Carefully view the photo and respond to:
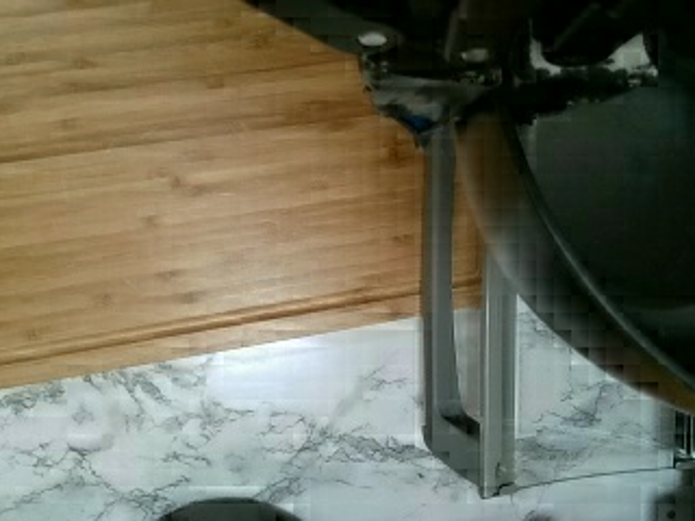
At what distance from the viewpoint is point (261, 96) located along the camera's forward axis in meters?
0.425

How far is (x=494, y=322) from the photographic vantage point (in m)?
0.383

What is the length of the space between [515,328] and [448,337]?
51mm

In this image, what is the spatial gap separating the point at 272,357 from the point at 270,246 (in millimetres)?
75

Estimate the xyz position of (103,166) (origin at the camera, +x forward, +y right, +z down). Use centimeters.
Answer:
(41.2, -15.2, -5.9)

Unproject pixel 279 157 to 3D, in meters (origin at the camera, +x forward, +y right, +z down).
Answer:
(0.427, -0.044, -0.066)

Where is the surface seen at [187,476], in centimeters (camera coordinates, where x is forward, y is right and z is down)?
(43.8, -10.4, 14.1)

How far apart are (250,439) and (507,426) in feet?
0.546

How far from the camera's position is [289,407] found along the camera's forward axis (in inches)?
17.61

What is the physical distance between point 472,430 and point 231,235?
190 mm

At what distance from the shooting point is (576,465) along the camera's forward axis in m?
0.476

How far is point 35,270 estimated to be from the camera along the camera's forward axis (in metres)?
0.408

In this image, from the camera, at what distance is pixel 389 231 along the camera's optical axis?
1.431 ft

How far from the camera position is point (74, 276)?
1.349 ft

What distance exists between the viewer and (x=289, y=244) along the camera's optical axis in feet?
1.409

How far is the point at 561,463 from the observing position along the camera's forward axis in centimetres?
47.4

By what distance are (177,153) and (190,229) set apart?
48mm

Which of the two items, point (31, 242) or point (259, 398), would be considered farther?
point (259, 398)

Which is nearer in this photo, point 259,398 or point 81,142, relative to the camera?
point 81,142

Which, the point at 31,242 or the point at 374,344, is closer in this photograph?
the point at 31,242

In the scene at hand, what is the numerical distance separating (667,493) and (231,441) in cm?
31.0
